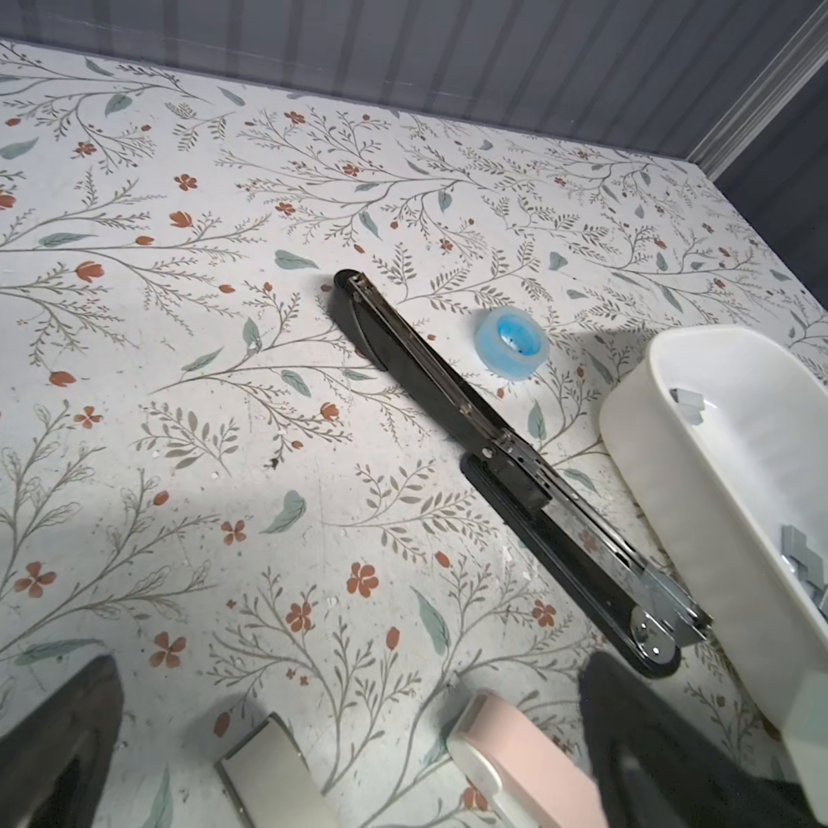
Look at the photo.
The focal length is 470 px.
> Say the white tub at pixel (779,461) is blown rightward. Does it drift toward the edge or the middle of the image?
The edge.
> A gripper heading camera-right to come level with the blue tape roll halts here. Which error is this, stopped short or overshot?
Stopped short.
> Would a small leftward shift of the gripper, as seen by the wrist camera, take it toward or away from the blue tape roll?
Away from.
